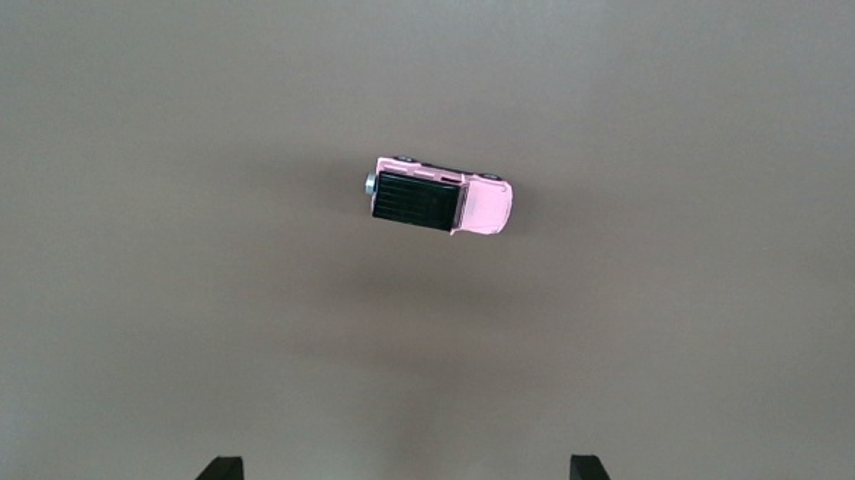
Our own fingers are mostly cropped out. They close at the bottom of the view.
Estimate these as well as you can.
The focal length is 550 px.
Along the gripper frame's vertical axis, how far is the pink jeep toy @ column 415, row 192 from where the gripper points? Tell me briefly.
Target offset 8.8 centimeters up.
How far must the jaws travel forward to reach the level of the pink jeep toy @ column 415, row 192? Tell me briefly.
31.7 centimeters from the fingertips.
